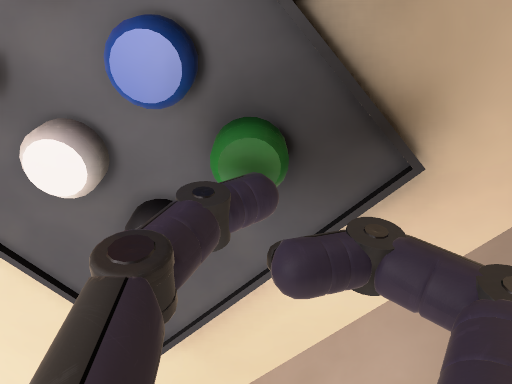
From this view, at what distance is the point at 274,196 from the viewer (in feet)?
0.42

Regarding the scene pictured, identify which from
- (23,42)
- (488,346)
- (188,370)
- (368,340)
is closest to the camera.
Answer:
(488,346)

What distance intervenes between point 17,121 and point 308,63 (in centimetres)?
12.8

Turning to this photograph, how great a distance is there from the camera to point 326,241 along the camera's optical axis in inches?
3.88

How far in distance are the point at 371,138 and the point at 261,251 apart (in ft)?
0.26

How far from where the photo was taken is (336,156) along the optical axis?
6.73 inches

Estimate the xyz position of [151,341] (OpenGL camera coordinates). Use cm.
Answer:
(-2.0, -2.9, -7.3)

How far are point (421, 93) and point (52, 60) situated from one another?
0.16 meters

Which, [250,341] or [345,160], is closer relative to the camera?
[345,160]

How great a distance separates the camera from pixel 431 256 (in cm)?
9.3

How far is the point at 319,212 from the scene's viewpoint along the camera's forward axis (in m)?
0.18

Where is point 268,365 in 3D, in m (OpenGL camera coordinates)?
(0.009, -0.119, -0.256)

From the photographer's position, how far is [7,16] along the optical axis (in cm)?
14.4

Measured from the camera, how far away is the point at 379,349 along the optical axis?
998 millimetres

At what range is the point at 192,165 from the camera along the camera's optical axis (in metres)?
0.17

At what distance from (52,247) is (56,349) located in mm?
149

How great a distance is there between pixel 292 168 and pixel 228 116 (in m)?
0.04

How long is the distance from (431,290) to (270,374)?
1.27 metres

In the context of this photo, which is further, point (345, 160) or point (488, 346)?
point (345, 160)

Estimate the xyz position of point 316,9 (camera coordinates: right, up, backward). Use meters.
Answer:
(0.024, 0.074, -0.151)

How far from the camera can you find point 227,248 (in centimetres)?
19.6

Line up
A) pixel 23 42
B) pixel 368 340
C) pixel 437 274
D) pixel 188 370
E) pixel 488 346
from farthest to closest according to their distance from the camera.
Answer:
1. pixel 368 340
2. pixel 188 370
3. pixel 23 42
4. pixel 437 274
5. pixel 488 346

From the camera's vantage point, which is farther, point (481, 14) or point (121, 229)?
point (121, 229)
